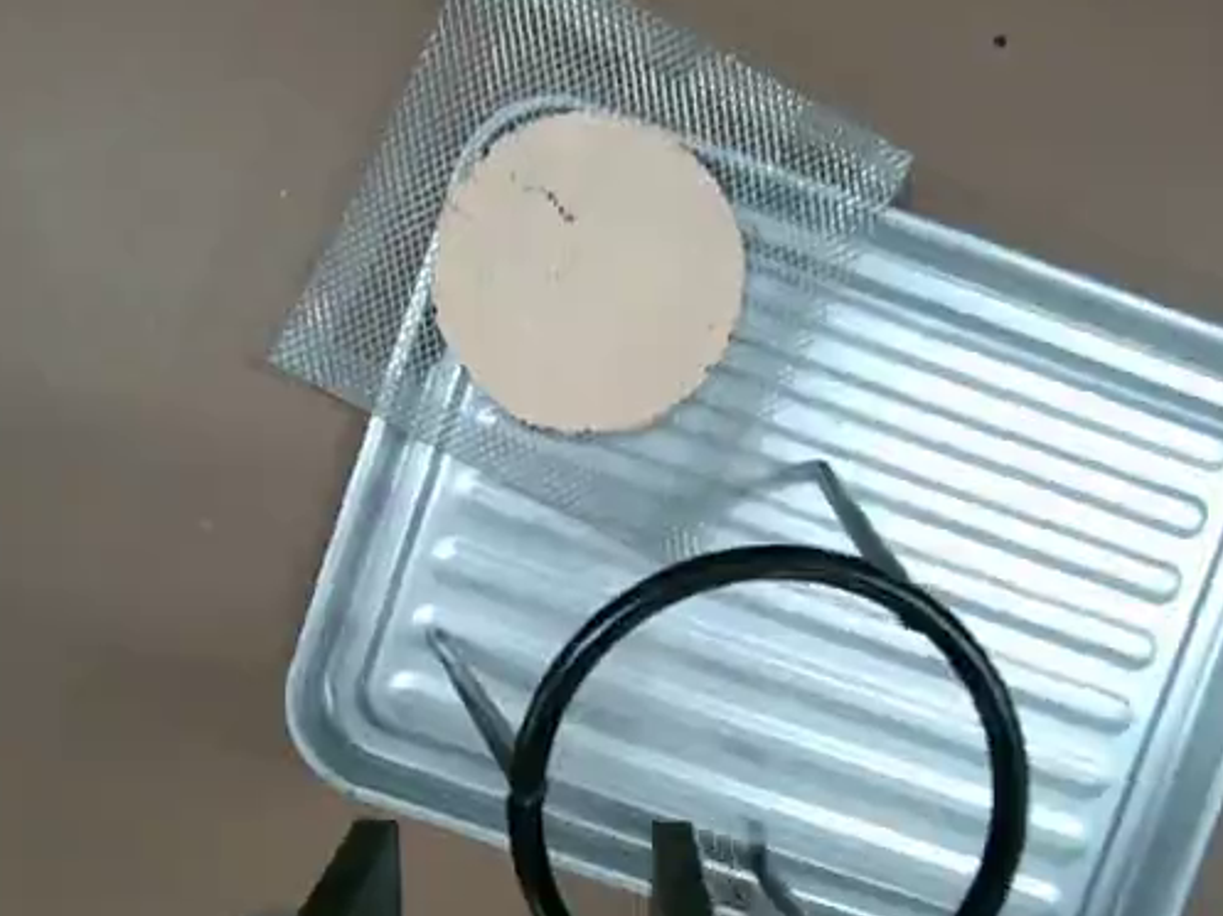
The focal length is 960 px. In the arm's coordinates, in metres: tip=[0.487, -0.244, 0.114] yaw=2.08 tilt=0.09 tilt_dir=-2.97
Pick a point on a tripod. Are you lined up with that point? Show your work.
Tripod: pixel (759, 779)
Going straight down, the gripper lands at: (533, 805)
Error right in the image ≈ 0.062 m
Error up in the image ≈ -0.018 m (as if seen from straight overhead; perspective puts the point's pixel above the landing spot)
Image right, in the arm's axes = (cos(yaw), sin(yaw)) = (cos(2.08), sin(2.08)) = (-0.487, 0.873)
Image up, in the arm's axes = (-sin(yaw), cos(yaw)) = (-0.873, -0.487)
Move = error right · image right + error up · image up = 0.062 · (-0.487, 0.873) + (-0.018) · (-0.873, -0.487) = (-0.014, 0.063) m
Target = tip + move = (0.487, -0.244) + (-0.014, 0.063) = (0.473, -0.181) m
Distance to move = √((-0.014)² + 0.063²) = 0.065 m
Lined up (within 0.02 m)? 0.065 ≥ 0.02, so no
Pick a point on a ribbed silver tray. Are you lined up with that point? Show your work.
Ribbed silver tray: pixel (1165, 520)
Going straight down, the gripper lands at: (533, 805)
Error right in the image ≈ 0.178 m
Error up in the image ≈ 0.054 m
Image right, in the arm's axes = (cos(yaw), sin(yaw)) = (cos(2.08), sin(2.08)) = (-0.487, 0.873)
Image up, in the arm's axes = (-sin(yaw), cos(yaw)) = (-0.873, -0.487)
Move = error right · image right + error up · image up = 0.178 · (-0.487, 0.873) + 0.054 · (-0.873, -0.487) = (-0.134, 0.129) m
Target = tip + move = (0.487, -0.244) + (-0.134, 0.129) = (0.353, -0.115) m
Distance to move = √((-0.134)² + 0.129²) = 0.186 m
Lined up (within 0.02 m)? 0.186 ≥ 0.02, so no
